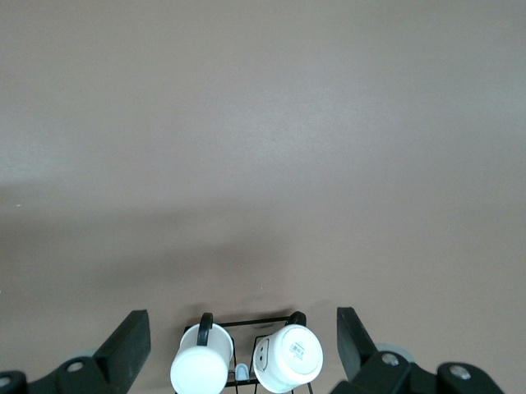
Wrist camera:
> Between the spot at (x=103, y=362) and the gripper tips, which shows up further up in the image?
the gripper tips
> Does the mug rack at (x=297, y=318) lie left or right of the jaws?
right
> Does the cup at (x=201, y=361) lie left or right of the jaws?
left
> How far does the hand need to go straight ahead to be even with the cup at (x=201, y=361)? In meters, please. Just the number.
0.290
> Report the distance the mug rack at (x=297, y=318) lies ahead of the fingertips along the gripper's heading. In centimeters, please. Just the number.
38.2
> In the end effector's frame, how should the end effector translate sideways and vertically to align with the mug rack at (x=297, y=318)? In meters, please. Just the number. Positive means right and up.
(0.072, -0.200)
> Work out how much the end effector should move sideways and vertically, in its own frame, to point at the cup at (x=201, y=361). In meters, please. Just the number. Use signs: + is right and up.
(-0.082, -0.222)
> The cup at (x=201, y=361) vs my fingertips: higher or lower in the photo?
lower
